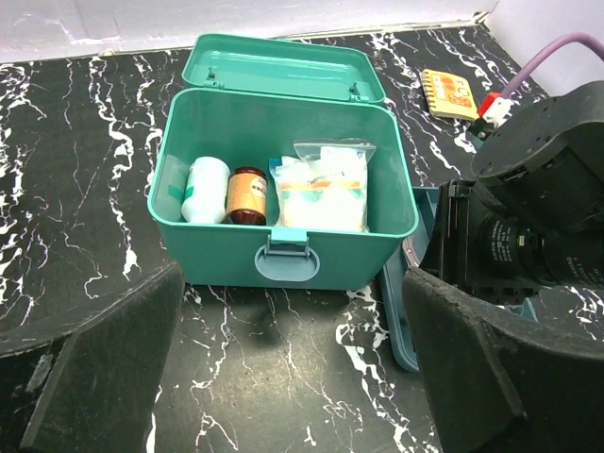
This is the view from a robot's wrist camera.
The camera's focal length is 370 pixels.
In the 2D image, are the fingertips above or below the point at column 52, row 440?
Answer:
above
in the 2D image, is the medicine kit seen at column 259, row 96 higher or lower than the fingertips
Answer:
higher
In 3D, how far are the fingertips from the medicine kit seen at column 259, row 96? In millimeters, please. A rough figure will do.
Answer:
roughly 261 millimetres
